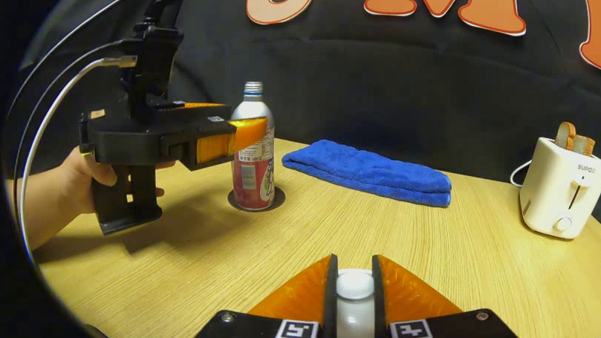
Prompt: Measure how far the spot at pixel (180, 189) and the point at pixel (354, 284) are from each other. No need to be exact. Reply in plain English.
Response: ~0.37 m

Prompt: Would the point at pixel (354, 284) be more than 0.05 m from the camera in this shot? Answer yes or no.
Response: yes

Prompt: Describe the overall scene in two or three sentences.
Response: A light wooden table stands in front of a black cloth backdrop with parts of large orange letters on it. On the table are a bottle, a folded blue towel and a white toaster with bread in it. A hand on the left holds a black gripper with orange fingers at the bottle, while another orange-fingered gripper at the bottom holds a white-topped object.

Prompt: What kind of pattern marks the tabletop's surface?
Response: Wood grain

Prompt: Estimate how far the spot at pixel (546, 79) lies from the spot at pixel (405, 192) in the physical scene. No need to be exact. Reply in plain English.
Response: That's roughly 0.42 m.

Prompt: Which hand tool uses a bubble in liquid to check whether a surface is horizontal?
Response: A spirit level

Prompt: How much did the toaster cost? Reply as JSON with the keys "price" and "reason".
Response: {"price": null, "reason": "The photo doesn't show what the toaster cost, so I can't tell."}

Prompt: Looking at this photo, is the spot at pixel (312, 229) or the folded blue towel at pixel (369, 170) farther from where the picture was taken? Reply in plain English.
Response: Looks like the folded blue towel at pixel (369, 170).

